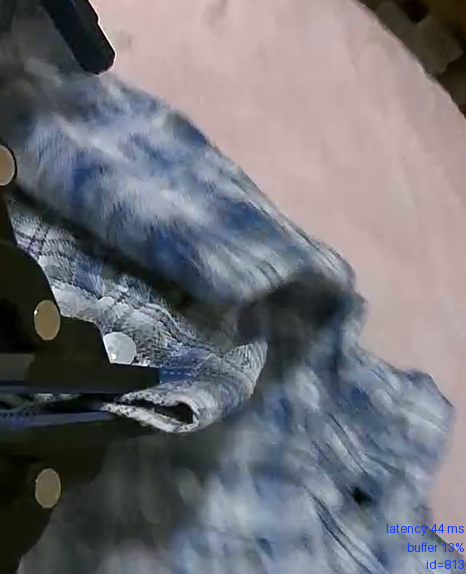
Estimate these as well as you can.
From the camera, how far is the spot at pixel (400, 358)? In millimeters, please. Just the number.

377

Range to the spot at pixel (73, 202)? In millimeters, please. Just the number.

179

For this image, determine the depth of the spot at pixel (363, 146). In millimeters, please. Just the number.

524

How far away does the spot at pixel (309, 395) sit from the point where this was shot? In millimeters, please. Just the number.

286

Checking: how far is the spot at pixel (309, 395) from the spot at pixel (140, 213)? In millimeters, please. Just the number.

158

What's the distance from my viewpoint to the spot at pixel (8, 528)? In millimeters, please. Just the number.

66

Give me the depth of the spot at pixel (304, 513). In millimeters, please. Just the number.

240

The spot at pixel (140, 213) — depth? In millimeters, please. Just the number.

185

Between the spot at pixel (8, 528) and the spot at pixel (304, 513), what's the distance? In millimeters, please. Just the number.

206

